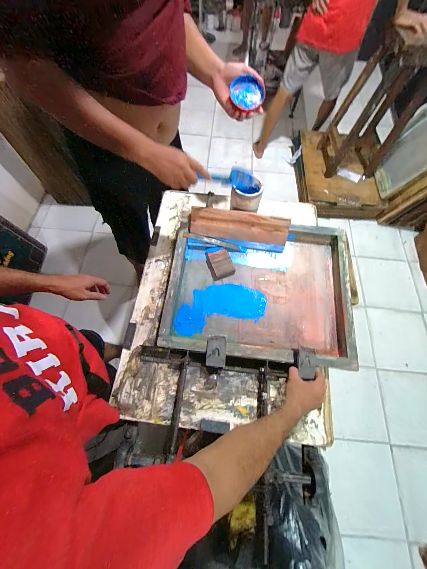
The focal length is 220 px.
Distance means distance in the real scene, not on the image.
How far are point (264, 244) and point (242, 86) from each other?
18.33 inches

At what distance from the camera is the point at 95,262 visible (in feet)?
5.240

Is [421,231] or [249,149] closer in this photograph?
[421,231]

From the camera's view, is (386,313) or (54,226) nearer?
(386,313)

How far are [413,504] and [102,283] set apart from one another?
1877mm

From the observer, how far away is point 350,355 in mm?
604

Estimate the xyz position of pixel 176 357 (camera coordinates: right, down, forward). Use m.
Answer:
(-0.107, 0.215, 0.627)

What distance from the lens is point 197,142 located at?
7.276 ft

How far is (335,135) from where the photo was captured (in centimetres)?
157.3

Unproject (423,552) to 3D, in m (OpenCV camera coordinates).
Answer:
(1.114, 1.430, 1.129)

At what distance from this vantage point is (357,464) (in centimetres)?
112.2

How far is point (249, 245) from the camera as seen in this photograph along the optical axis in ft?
2.482

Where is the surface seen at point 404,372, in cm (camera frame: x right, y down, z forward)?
(117.1, 54.7, 133.5)

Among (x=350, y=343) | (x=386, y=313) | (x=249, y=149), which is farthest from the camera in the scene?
(x=249, y=149)

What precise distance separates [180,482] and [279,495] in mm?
813

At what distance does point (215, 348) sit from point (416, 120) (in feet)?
7.313

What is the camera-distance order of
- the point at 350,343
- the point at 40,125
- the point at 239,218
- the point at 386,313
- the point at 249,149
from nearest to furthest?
the point at 350,343, the point at 239,218, the point at 40,125, the point at 386,313, the point at 249,149

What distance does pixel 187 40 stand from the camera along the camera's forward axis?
674 millimetres

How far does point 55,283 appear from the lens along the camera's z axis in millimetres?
508

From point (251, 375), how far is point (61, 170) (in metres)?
1.847

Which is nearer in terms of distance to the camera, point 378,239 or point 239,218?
point 239,218

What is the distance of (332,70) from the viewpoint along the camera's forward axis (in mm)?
1589

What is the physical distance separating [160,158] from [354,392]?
157.4cm
